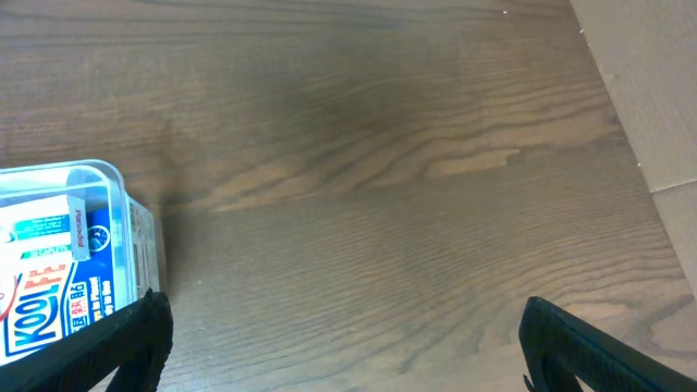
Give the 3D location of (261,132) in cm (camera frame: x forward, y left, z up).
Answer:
(36.7, 8.6, 6.5)

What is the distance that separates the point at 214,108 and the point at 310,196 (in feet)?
0.448

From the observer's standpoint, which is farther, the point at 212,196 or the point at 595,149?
the point at 595,149

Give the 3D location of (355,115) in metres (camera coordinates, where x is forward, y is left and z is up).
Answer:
(0.389, -0.011, 0.086)

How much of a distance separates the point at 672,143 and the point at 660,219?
91 millimetres

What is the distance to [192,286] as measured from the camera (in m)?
0.318

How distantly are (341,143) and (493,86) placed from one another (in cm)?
20.8

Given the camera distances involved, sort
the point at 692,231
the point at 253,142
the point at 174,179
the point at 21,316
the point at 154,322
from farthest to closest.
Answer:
the point at 692,231 > the point at 253,142 > the point at 174,179 > the point at 21,316 > the point at 154,322

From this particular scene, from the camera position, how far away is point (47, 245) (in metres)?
0.255

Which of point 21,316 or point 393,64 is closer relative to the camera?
point 21,316

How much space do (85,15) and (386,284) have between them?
16.47 inches

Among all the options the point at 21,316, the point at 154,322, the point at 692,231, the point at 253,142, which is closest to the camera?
the point at 154,322

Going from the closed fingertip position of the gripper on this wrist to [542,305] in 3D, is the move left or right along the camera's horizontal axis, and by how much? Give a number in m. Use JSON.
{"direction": "right", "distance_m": 0.049}

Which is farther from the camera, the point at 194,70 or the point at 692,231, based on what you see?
the point at 692,231

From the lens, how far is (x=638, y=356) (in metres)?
0.064

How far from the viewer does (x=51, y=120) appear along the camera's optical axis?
0.335 metres

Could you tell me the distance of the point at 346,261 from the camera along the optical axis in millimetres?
346

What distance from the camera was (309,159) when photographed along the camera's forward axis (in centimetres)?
36.8

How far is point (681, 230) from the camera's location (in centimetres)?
40.8

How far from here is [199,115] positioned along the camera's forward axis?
360 mm

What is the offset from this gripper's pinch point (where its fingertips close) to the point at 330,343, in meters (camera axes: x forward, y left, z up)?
(0.230, 0.013, -0.103)

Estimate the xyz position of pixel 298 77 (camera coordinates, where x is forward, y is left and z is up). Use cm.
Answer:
(39.0, 5.1, 12.9)

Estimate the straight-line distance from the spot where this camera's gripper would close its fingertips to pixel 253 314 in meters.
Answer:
0.252

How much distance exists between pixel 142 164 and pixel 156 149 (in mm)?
20

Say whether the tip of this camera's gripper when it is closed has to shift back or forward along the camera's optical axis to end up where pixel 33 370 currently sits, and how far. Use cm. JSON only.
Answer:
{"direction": "back", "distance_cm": 3.8}

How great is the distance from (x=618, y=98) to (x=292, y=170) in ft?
1.395

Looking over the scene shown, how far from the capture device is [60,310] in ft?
0.872
